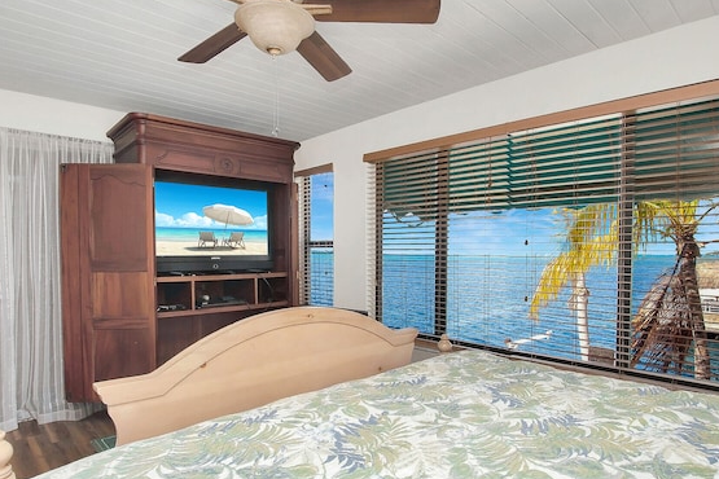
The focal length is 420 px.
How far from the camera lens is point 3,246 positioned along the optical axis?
285cm

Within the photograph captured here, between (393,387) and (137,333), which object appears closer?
(393,387)

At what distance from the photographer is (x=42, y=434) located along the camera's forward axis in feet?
9.19

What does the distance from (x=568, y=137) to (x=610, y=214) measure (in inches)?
19.0

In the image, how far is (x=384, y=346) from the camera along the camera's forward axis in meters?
2.14

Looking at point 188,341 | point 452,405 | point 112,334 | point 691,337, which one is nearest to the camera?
point 452,405

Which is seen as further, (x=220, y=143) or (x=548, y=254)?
(x=220, y=143)

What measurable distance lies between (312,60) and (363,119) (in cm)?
169

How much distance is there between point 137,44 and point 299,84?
3.03 feet

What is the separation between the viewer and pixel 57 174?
3060mm

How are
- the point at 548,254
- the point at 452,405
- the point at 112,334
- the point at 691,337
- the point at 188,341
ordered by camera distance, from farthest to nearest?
the point at 188,341
the point at 112,334
the point at 548,254
the point at 691,337
the point at 452,405

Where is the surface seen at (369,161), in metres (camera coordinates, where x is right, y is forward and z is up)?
(0.08, 3.37, 0.63)

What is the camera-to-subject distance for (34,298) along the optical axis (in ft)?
9.74

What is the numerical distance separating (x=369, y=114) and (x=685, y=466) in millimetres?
2840

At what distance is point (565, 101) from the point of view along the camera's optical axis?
7.64ft

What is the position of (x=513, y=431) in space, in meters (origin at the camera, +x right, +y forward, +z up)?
(0.44, 1.19, -0.55)

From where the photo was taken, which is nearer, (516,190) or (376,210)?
(516,190)

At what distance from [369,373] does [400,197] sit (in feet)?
4.96

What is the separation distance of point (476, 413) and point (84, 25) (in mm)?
2382

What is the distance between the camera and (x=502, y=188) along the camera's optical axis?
102 inches

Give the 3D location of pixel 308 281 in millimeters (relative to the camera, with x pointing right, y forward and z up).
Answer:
(-504, 4168, -422)

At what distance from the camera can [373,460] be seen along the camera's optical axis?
1039 mm

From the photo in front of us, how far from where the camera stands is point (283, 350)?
69.3 inches
